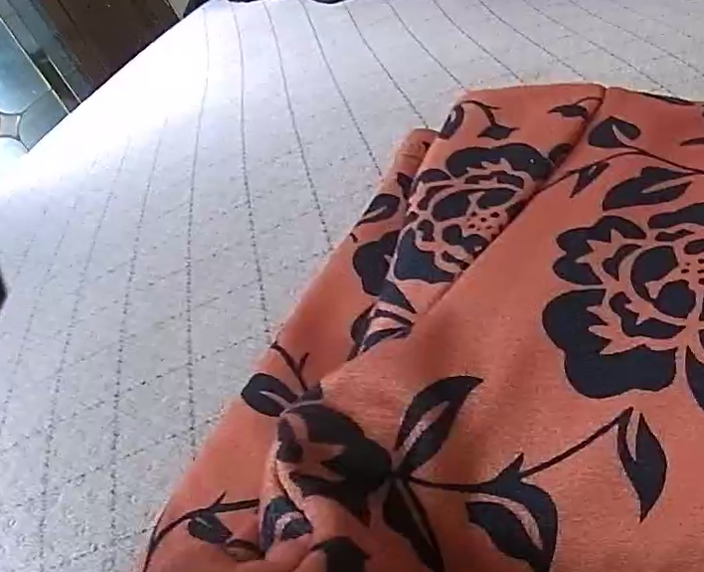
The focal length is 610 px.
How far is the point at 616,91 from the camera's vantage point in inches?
8.51

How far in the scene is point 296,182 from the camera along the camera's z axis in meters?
0.326

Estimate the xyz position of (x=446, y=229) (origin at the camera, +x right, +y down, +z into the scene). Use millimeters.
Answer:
(27, -17, 173)

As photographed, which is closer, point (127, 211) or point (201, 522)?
point (201, 522)

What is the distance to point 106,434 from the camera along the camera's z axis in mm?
226

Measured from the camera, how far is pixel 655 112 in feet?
0.650

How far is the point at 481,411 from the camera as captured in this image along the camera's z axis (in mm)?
129

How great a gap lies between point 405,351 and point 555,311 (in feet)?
0.121

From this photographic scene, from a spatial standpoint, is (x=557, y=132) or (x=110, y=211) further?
(x=110, y=211)

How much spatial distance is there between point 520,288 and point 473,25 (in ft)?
1.187

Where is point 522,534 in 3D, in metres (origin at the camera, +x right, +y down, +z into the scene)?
(0.035, 0.048, 0.112)

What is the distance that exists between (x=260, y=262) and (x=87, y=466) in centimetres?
12.0

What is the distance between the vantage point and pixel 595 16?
413 mm

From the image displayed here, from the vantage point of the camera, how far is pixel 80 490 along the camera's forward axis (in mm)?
208

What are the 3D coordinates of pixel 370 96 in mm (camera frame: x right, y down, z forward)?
(12, -124, 384)

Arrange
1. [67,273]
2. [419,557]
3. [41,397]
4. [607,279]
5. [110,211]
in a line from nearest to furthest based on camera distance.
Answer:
[419,557], [607,279], [41,397], [67,273], [110,211]

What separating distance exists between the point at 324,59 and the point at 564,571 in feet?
1.440

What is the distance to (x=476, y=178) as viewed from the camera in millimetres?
187

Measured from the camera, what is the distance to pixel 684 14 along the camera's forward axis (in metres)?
0.389

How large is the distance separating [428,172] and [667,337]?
98 millimetres

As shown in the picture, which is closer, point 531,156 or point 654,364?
point 654,364

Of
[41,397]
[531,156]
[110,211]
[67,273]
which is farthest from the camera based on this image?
[110,211]
